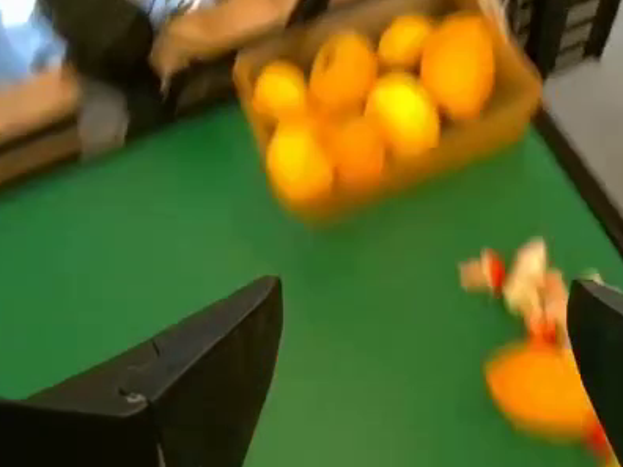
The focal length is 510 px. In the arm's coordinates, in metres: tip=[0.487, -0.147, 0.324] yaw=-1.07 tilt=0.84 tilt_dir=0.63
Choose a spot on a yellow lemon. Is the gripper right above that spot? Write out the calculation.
Yellow lemon: at (401, 109)
Going straight down, the gripper lands at: (460, 427)
Error right in the picture ≈ -0.033 m
Error up in the picture ≈ 0.255 m
Picture right, in the arm's axes = (cos(yaw), sin(yaw)) = (cos(-1.07), sin(-1.07)) = (0.480, -0.877)
Picture up, in the arm's axes = (-sin(yaw), cos(yaw)) = (0.877, 0.480)
Move = error right × picture right + error up × picture up = -0.033 × (0.480, -0.877) + 0.255 × (0.877, 0.480) = (0.208, 0.151) m
Target = tip + move = (0.487, -0.147) + (0.208, 0.151) = (0.695, 0.004) m
Distance to move = √(0.208² + 0.151²) = 0.257 m
Lined up (within 0.02 m)? 0.257 ≥ 0.02, so no
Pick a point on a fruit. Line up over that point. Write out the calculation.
Fruit: at (458, 55)
Going straight down, the gripper lands at: (460, 427)
Error right in the picture ≈ 0.021 m
Error up in the picture ≈ 0.313 m
Picture right, in the arm's axes = (cos(yaw), sin(yaw)) = (cos(-1.07), sin(-1.07)) = (0.480, -0.877)
Picture up, in the arm's axes = (-sin(yaw), cos(yaw)) = (0.877, 0.480)
Move = error right × picture right + error up × picture up = 0.021 × (0.480, -0.877) + 0.313 × (0.877, 0.480) = (0.285, 0.132) m
Target = tip + move = (0.487, -0.147) + (0.285, 0.132) = (0.772, -0.015) m
Distance to move = √(0.285² + 0.132²) = 0.314 m
Lined up to begin with (within 0.02 m)? 0.314 ≥ 0.02, so no
